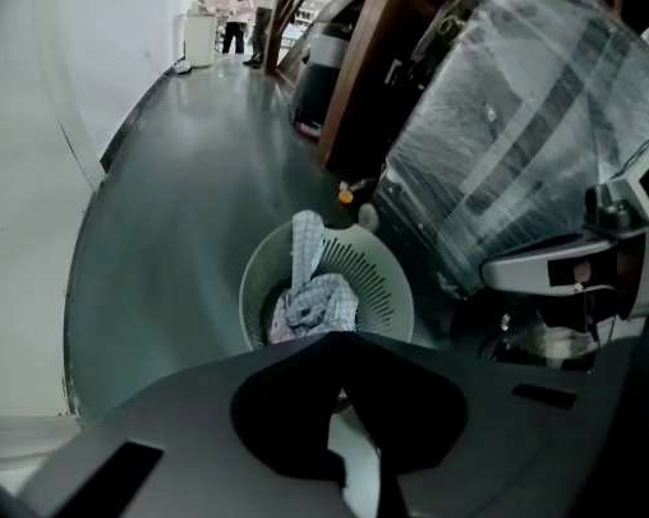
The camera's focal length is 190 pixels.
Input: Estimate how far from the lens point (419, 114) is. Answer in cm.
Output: Approximately 43 centimetres.
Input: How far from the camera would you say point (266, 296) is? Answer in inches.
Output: Approximately 22 inches.
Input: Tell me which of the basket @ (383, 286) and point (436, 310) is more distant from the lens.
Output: Point (436, 310).
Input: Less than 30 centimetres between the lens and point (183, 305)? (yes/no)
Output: No.
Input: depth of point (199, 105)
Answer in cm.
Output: Approximately 108 centimetres.
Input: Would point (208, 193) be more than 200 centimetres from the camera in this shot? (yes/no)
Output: No.
